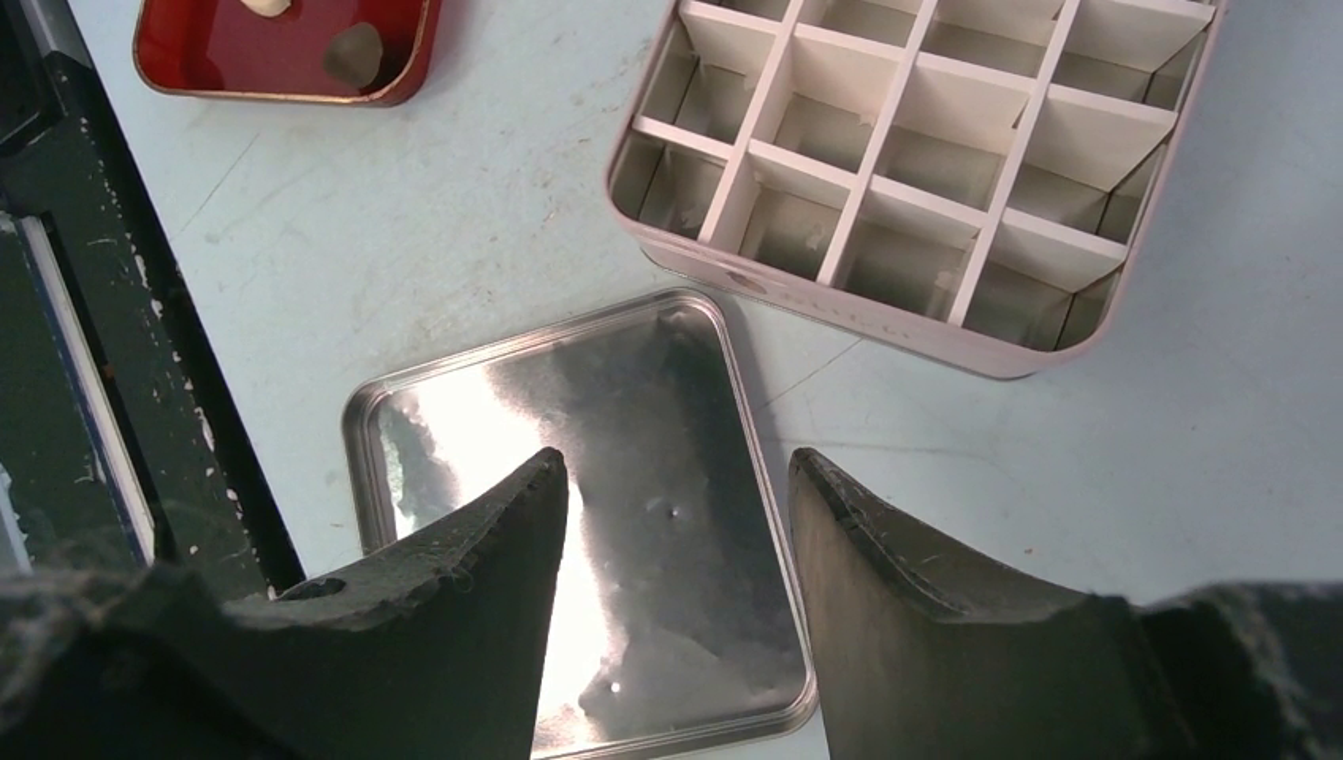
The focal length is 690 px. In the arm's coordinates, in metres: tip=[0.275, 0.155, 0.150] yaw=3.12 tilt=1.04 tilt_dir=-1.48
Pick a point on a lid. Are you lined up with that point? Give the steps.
Lid: pixel (461, 429)
Spot straight below the gripper: (744, 472)
Gap right in the picture ~ -0.130 m
Gap up in the picture ~ 0.020 m
Picture right, in the arm's axes = (cos(yaw), sin(yaw)) = (cos(3.12), sin(3.12)) = (-1.000, 0.022)
Picture up, in the arm's axes = (-sin(yaw), cos(yaw)) = (-0.022, -1.000)
Move = gap right * picture right + gap up * picture up = -0.130 * (-1.000, 0.022) + 0.020 * (-0.022, -1.000) = (0.130, -0.023) m
New position = tip + move = (0.275, 0.155) + (0.130, -0.023) = (0.405, 0.132) m
Length of the move = sqrt(0.130**2 + (-0.023)**2) = 0.132 m
Lined up (within 0.02 m)? 0.132 >= 0.02, so no
